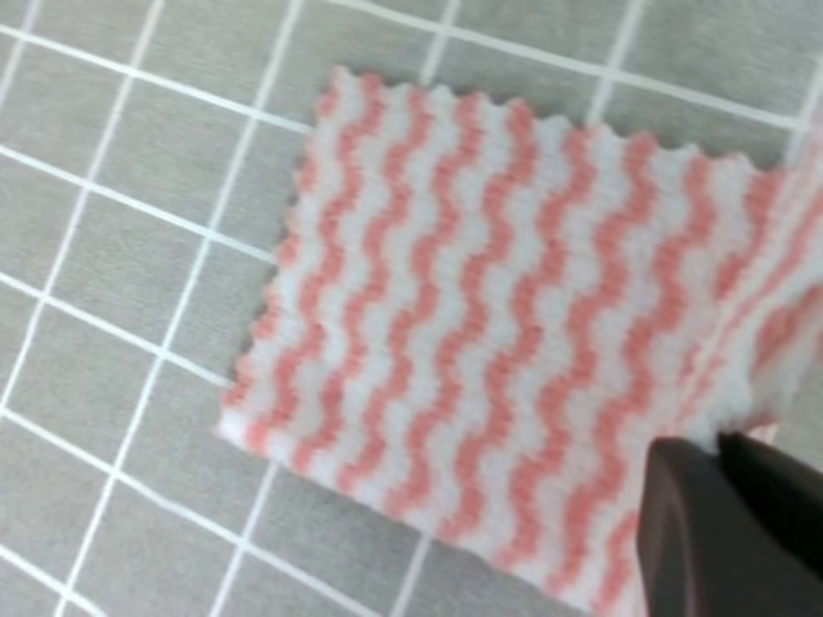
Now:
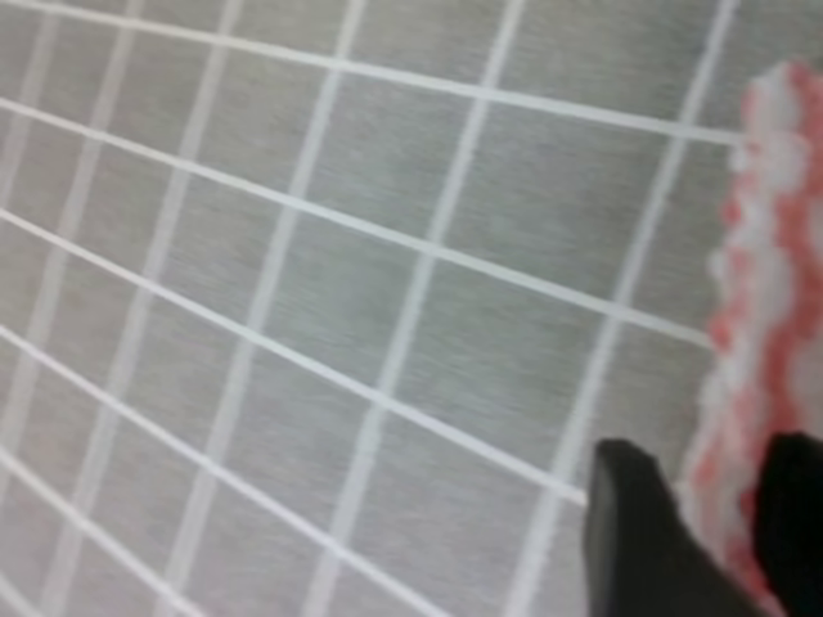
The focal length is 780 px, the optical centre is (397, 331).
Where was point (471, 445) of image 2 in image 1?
[119, 334]
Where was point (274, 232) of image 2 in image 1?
out of view
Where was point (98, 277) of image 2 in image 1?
out of view
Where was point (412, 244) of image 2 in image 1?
[81, 181]
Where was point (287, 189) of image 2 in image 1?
out of view
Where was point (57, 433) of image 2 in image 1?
out of view
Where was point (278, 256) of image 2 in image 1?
out of view
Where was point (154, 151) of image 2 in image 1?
out of view
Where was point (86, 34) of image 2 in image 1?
out of view
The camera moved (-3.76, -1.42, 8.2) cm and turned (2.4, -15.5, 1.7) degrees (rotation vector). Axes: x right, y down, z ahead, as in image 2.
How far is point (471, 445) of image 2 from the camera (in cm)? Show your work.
In image 1: (119, 334)
Lens distortion: small
Without the rotation = (119, 334) rotated by (-2.4, 15.5, -1.7) degrees = (341, 371)
Parallax in x = 341 - 471 = -130 px
Pixels from centre = 341 - 397 = -56 px
Depth = (focal length * move right - pixels from centre * move ahead) / parallax = (780 * (-3.76) - (-56) * 8.2) / (-130) = (-2932.8 - (-459.2)) / (-130) = -2473.6 / (-130) = 19.0 cm
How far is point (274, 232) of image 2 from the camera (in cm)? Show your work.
In image 1: out of view, so can't triangulate
Estimated depth ~ 24.1 cm
